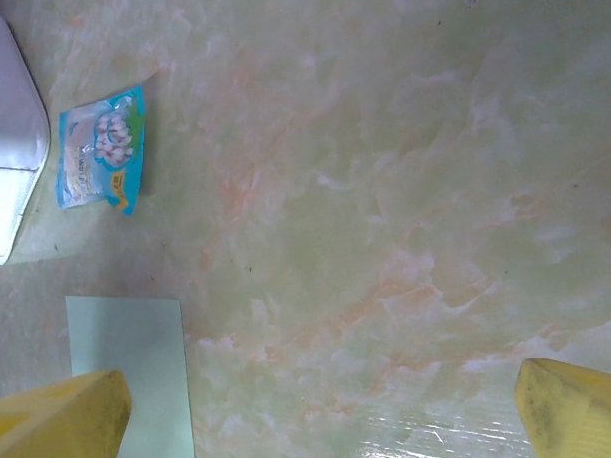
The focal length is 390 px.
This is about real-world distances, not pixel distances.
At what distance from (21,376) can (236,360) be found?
16.17 inches

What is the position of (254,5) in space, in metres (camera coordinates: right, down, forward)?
(-0.030, -0.130, 0.226)

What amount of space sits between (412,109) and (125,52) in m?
0.254

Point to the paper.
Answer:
(130, 369)

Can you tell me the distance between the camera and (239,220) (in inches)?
9.45

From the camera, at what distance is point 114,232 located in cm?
33.5

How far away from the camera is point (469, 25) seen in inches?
6.09

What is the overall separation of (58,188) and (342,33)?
33.0 cm

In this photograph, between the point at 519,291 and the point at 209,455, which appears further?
the point at 209,455

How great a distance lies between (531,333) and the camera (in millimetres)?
146

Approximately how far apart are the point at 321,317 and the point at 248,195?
0.276ft

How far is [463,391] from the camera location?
0.162 m

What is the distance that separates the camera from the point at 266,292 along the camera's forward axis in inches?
9.01

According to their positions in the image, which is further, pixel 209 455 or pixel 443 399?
pixel 209 455

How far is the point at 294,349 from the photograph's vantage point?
0.714 ft

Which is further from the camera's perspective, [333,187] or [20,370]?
[20,370]

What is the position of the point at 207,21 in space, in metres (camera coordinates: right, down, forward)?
(-0.063, -0.134, 0.251)

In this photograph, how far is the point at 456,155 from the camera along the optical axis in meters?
0.160
